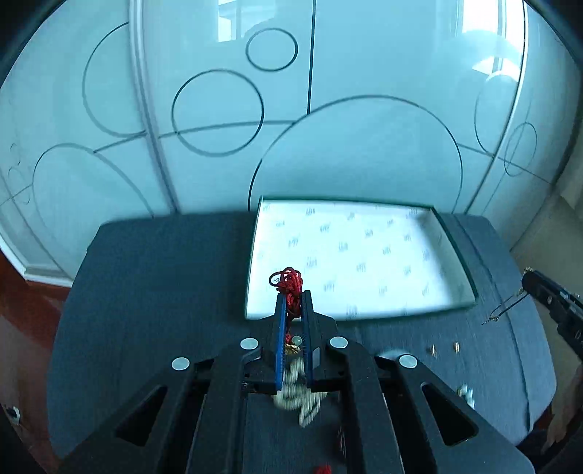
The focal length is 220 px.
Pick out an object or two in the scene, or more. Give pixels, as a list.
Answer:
- red cord (290, 288)
- pearl strand (297, 394)

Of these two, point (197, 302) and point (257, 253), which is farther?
point (257, 253)

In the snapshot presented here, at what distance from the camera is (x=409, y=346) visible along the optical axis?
0.767ft

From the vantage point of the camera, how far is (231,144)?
33.5 cm

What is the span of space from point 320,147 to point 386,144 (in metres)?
0.121

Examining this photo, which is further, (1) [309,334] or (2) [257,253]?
(2) [257,253]

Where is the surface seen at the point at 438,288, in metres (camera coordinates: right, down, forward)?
(0.224, 0.069, 0.290)

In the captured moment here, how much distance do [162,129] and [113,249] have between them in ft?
0.782

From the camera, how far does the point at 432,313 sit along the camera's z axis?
10.30 inches

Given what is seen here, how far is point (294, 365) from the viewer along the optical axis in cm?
21.9

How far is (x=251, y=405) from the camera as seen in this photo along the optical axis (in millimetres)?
188

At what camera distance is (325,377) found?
6.2cm

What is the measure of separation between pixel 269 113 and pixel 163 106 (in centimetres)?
17.7

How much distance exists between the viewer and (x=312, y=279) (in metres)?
0.301

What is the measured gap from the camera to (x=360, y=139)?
1.115ft

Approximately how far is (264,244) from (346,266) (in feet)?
0.420

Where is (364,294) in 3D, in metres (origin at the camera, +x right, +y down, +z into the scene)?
(0.095, 0.068, 0.286)

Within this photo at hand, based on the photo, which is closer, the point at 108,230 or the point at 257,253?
the point at 257,253
